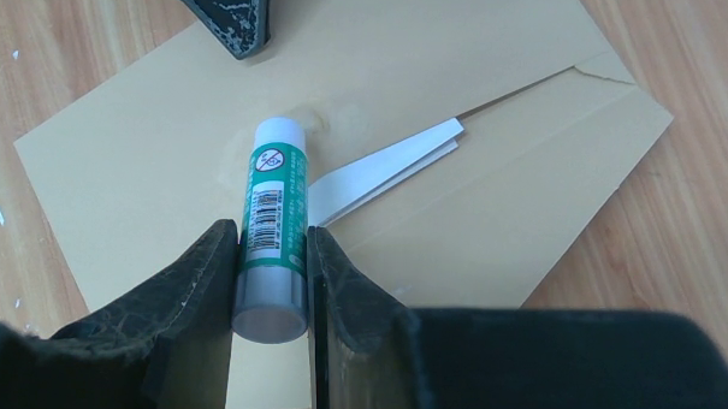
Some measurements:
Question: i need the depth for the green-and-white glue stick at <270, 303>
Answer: 12.3 cm

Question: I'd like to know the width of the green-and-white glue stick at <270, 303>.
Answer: 1.7 cm

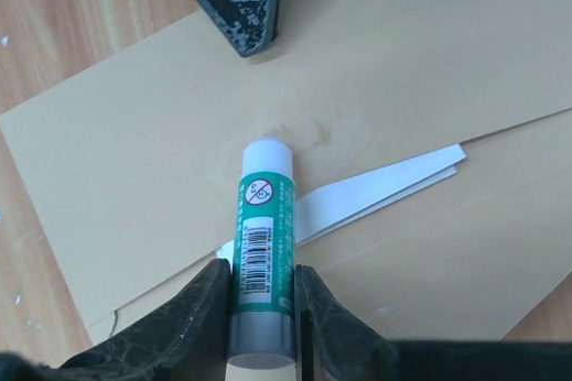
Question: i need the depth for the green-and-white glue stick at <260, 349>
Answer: 12.4 cm

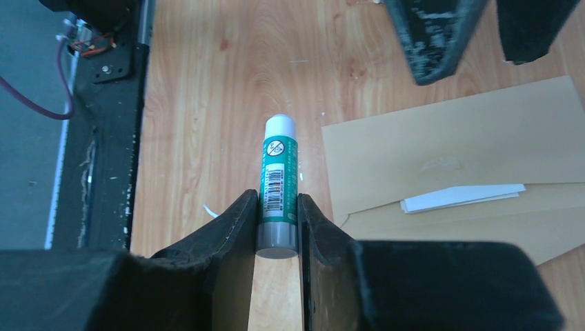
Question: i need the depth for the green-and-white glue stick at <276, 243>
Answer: 12.4 cm

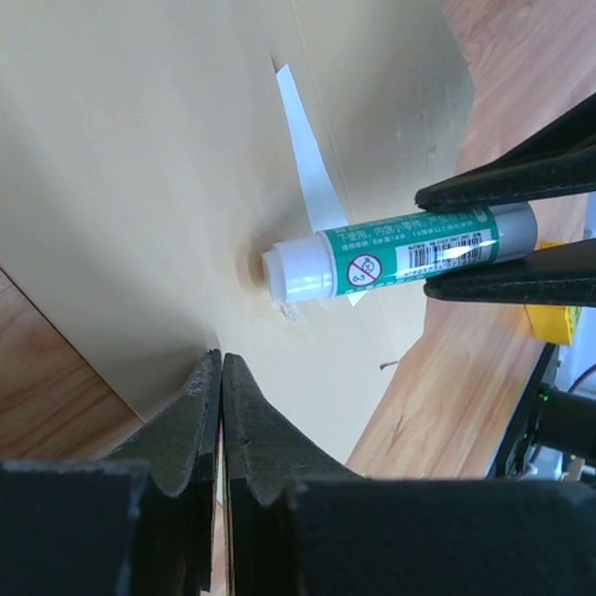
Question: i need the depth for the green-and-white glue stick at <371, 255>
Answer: 14.6 cm

